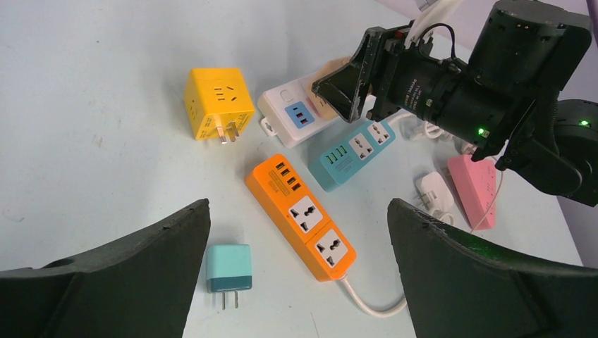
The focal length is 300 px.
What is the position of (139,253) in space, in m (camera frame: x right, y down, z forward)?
(-0.045, 0.024, 0.085)

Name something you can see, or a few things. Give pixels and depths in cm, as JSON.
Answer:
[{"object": "teal power strip", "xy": [353, 151], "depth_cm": 42.5}, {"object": "orange power strip", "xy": [311, 225], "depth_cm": 35.0}, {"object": "small teal plug adapter", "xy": [228, 267], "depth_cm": 29.4}]

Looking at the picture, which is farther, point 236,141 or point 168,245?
point 236,141

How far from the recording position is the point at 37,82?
0.985 ft

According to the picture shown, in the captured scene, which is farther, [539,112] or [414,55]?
[414,55]

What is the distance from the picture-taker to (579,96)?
756mm

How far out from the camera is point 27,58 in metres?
0.30

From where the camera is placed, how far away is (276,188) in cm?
34.7

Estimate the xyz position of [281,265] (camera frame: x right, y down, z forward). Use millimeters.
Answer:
(-22, 111, 347)

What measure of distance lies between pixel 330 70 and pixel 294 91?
0.06m

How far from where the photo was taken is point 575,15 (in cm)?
21.4

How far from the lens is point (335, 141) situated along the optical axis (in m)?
0.46

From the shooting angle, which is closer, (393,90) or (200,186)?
(393,90)

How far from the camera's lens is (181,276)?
112 millimetres

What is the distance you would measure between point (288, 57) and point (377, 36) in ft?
0.74

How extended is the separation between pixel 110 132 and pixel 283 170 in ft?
0.62

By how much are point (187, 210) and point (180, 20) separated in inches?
14.95

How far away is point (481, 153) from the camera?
278 mm
